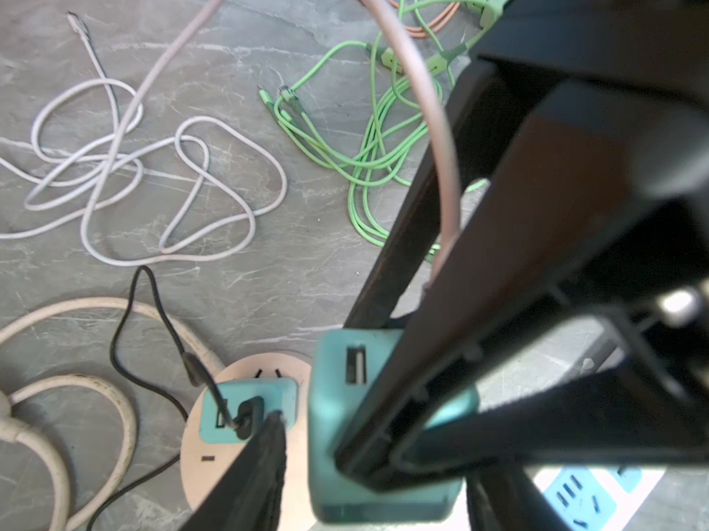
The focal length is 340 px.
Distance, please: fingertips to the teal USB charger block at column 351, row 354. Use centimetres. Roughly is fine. 3
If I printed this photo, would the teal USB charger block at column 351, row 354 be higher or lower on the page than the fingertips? higher
